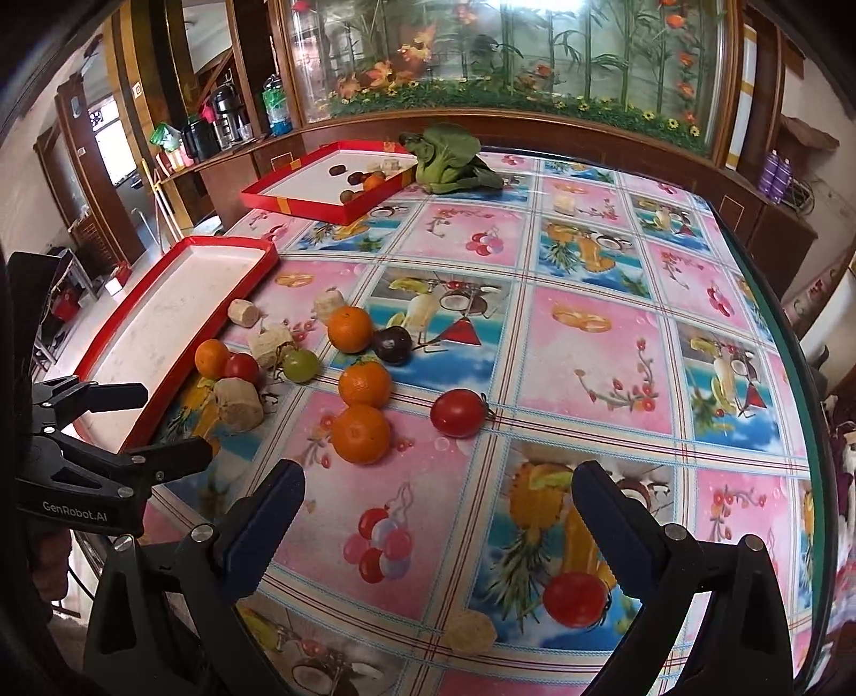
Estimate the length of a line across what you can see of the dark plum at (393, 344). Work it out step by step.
Actual size ≈ 2.9 cm
Endpoints: (374, 338), (412, 351)
Size in pixels = sqrt((412 - 374)^2 + (351 - 338)^2) = 40 px
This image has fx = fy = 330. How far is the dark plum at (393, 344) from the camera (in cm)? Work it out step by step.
Distance = focal length * actual size / size in pixels = 330 * 2.9 / 40 = 23.9 cm
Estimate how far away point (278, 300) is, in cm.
30.5
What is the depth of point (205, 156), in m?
1.080
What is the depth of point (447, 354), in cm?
24.8
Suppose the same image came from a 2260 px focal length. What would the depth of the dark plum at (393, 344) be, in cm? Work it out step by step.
Distance = focal length * actual size / size in pixels = 2260 * 2.9 / 40 = 163.8 cm
